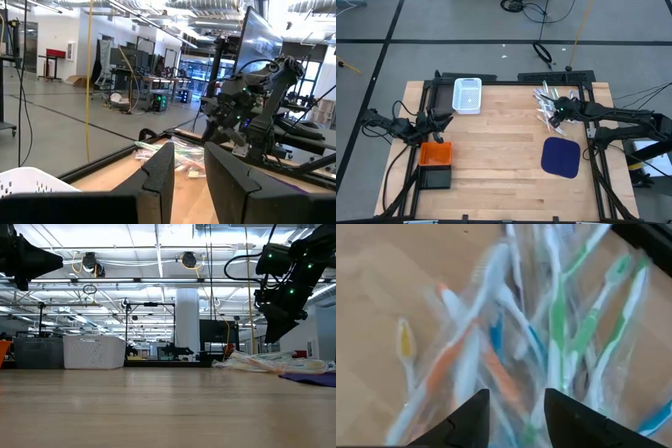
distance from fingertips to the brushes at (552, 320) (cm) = 8.9
